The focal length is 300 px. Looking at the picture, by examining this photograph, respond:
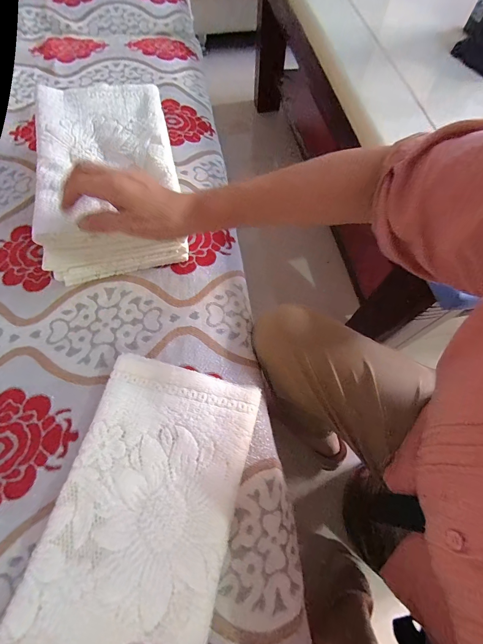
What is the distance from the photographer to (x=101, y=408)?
0.35 metres

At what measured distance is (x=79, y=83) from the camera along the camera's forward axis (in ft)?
2.12

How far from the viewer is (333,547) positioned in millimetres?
678

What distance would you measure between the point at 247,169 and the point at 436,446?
174.7cm

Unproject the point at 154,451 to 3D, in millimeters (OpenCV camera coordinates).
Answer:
(-100, 148, 339)

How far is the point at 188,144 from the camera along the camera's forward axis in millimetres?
598

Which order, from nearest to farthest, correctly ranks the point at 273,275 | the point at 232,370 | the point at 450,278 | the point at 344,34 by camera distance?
1. the point at 450,278
2. the point at 232,370
3. the point at 344,34
4. the point at 273,275

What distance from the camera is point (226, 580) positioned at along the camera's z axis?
31.4 cm

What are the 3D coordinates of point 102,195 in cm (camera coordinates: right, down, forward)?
(-14.6, -13.3, 31.2)

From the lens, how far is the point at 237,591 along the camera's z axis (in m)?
0.31

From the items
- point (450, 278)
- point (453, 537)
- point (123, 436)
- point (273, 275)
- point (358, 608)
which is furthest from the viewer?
point (273, 275)

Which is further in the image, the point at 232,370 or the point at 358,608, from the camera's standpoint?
the point at 358,608

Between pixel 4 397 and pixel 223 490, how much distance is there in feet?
1.00

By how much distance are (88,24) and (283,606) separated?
125.5 centimetres

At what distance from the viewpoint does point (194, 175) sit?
559 mm

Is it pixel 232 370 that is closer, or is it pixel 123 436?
pixel 123 436

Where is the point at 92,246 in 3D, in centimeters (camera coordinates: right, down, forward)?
(-20.2, -10.2, 40.3)

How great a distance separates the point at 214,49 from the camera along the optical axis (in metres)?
1.53

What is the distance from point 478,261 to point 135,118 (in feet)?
1.71

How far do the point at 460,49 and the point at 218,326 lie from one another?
0.71 m

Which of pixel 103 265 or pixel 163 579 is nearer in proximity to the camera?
pixel 163 579

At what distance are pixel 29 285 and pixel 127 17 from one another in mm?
831

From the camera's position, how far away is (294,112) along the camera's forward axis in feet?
3.89
